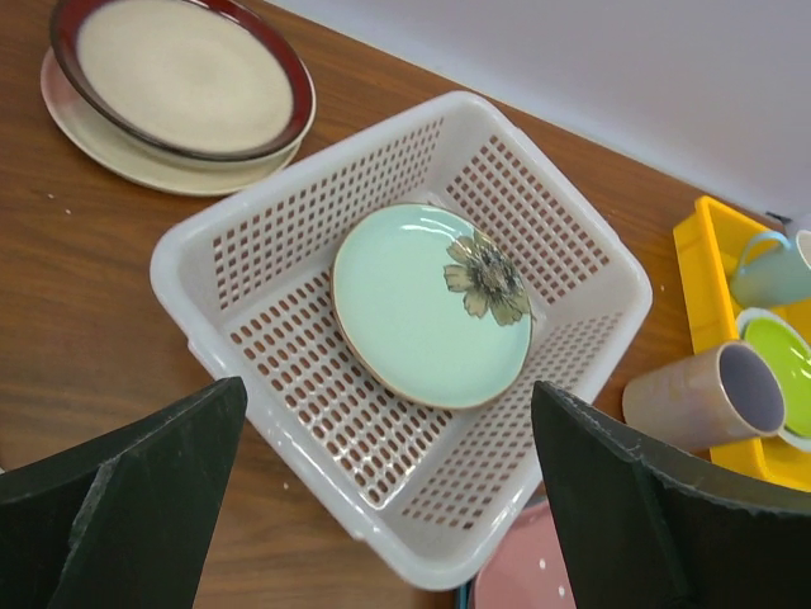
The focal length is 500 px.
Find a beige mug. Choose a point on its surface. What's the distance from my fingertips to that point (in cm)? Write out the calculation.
Where the fingertips would meet: at (386, 390), depth ≈ 14.8 cm
Beige mug: at (719, 396), depth ≈ 41.7 cm
Forward = object depth − fingertip depth = 41.7 − 14.8 = 26.9 cm
Right of the fingertips ≈ 26.9 cm
Down from the fingertips ≈ 5.0 cm
Total distance = √(forward² + right² + down²) = √(26.9² + 26.9² + 5.0²) = 38.4 cm
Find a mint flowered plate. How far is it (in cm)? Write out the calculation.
Location: (432, 303)
Opposite edges: (353, 228), (510, 385)
Size in pixels = √((510 − 353)² + (385 − 228)²) = 222 px
True size ≈ 19.5 cm
Depth = focal length × true size ÷ size in pixels = 500 × 19.5 ÷ 222 = 43.9 cm
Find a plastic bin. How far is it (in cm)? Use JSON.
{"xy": [423, 482], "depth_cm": 37.9}
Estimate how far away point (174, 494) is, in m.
0.103
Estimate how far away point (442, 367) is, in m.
0.431
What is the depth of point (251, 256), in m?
0.350
